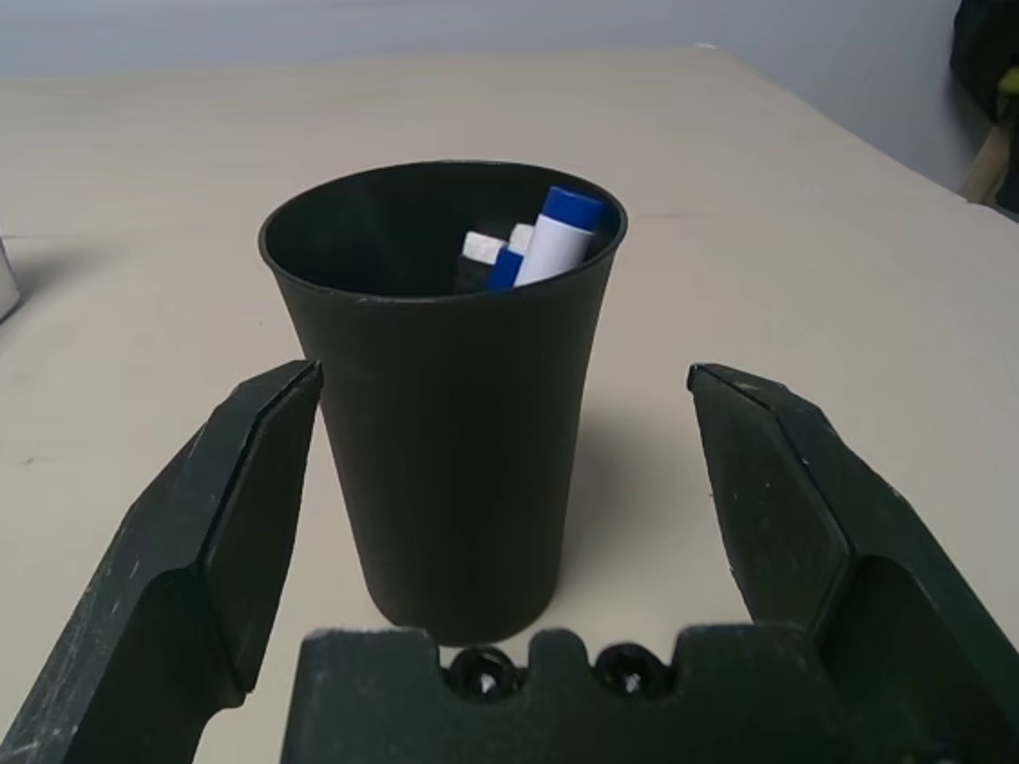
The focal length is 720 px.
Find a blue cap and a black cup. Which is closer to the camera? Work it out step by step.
Blue cap: pixel (567, 207), depth ≈ 17.6 cm
Black cup: pixel (449, 388), depth ≈ 14.8 cm
Depths: 14.8 < 17.6
Answer: black cup
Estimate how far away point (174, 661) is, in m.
0.079
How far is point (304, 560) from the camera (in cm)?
23.0
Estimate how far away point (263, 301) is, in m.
0.390
